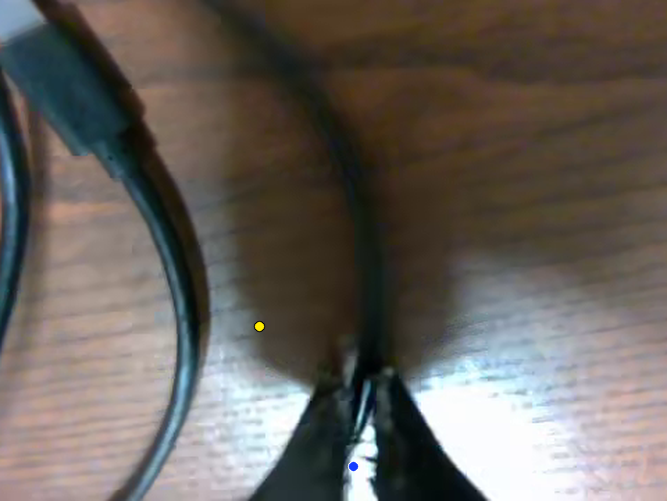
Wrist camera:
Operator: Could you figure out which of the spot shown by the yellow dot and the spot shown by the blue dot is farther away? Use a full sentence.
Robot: Seen from the camera, of the spot shown by the yellow dot and the spot shown by the blue dot the further one is the spot shown by the yellow dot.
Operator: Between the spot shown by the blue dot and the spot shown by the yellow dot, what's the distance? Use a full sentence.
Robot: The spot shown by the blue dot and the spot shown by the yellow dot are 1.5 in apart.
